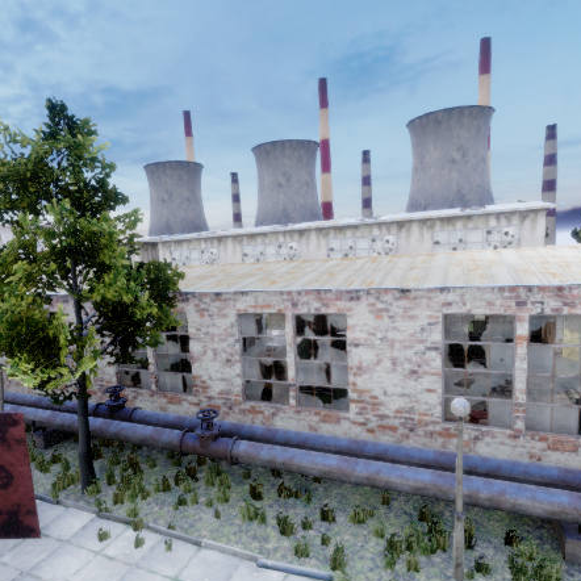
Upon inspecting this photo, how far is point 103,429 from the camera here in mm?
12262

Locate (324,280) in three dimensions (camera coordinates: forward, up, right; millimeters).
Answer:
(13922, 272, 1026)

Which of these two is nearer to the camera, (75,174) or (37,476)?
(75,174)

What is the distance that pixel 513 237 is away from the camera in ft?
150

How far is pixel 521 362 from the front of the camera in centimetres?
1126

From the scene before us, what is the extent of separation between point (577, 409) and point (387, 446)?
6.06 m

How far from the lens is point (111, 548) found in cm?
856

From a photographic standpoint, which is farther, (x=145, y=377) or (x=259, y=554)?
(x=145, y=377)

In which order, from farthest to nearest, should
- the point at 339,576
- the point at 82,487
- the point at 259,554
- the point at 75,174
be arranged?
1. the point at 82,487
2. the point at 75,174
3. the point at 259,554
4. the point at 339,576

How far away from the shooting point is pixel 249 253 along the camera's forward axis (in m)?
76.5

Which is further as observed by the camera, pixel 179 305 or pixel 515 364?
pixel 179 305

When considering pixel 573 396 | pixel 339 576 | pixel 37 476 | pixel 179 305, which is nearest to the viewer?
pixel 339 576

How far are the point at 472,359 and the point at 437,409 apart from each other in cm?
1160

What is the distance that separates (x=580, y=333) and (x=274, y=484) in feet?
48.8

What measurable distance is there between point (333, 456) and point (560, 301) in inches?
262

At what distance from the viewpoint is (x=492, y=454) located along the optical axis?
11.7 m

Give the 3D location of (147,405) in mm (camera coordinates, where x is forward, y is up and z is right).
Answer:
(15801, -4546, -5635)

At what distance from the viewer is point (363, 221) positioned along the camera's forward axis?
34.1 metres

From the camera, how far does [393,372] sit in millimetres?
12393

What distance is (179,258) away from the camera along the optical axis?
44.7 metres

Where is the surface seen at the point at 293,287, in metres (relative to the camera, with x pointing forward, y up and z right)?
(13.34, 0.06, 0.04)

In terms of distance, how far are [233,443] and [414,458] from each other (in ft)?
14.8

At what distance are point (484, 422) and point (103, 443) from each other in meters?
12.1
